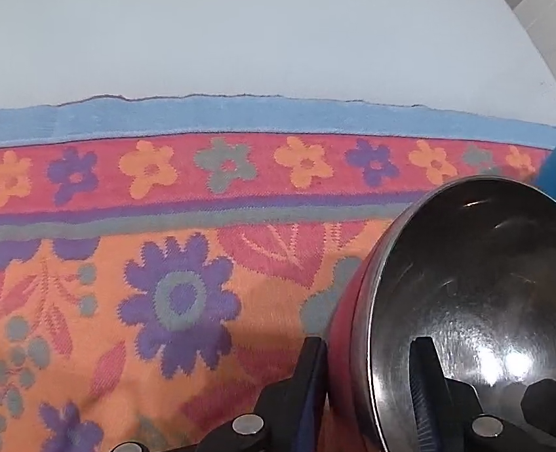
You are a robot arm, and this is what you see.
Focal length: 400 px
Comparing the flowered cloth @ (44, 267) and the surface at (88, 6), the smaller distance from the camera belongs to the flowered cloth @ (44, 267).
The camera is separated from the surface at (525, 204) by 13cm.
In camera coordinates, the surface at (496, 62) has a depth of 29cm.
